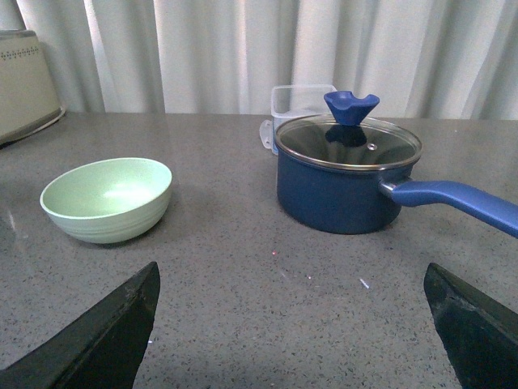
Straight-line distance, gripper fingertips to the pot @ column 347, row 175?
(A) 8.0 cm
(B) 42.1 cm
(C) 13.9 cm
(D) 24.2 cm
(D) 24.2 cm
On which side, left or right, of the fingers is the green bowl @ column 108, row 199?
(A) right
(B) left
(B) left
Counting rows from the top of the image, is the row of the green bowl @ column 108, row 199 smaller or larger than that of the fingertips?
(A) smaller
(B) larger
(A) smaller
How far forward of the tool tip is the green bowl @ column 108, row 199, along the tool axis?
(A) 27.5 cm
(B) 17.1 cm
(A) 27.5 cm
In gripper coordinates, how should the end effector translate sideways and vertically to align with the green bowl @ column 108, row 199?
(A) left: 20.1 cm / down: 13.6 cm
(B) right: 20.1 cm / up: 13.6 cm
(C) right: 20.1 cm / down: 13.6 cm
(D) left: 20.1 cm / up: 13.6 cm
(A) left: 20.1 cm / down: 13.6 cm
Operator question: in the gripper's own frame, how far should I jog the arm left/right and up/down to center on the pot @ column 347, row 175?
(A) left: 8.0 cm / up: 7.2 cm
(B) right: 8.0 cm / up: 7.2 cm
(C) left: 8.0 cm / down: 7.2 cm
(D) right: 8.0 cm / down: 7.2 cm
(D) right: 8.0 cm / down: 7.2 cm
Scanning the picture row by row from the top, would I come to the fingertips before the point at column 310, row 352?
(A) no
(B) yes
(B) yes
